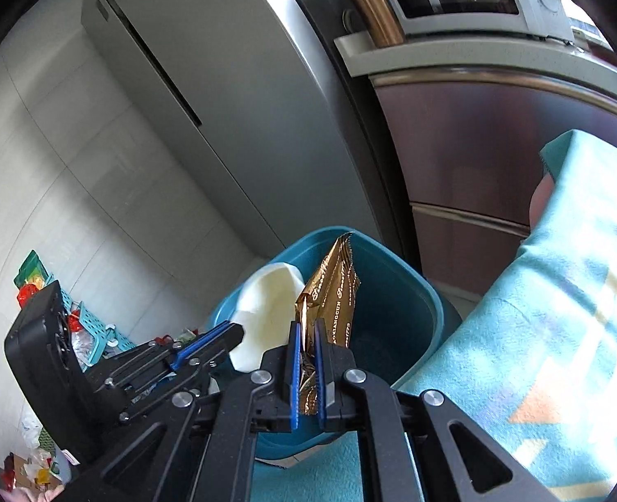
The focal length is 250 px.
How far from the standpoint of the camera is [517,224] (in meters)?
0.400

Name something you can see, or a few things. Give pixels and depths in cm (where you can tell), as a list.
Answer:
- gold foil wrapper (336,286): 14.8 cm
- turquoise patterned cloth (549,311)

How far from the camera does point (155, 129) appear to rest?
0.889 m

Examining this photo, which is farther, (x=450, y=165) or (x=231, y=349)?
(x=450, y=165)

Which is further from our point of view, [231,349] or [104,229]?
[104,229]

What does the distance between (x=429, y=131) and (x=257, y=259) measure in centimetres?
118.1

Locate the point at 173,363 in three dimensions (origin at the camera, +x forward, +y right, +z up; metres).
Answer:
(0.152, -0.100, -0.082)

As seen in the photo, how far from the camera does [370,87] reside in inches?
17.50

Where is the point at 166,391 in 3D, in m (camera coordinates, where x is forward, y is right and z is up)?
(0.114, -0.084, -0.082)

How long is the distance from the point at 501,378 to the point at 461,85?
0.427 metres

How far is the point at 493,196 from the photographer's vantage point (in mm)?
407

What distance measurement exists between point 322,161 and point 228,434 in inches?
21.42

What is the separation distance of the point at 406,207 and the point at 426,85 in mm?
359

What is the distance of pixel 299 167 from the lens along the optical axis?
59.6cm

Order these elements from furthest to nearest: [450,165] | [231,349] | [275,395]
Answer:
[450,165], [231,349], [275,395]

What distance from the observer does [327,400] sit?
0.065 meters

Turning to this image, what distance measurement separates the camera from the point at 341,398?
67 millimetres

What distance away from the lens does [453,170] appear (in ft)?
1.440
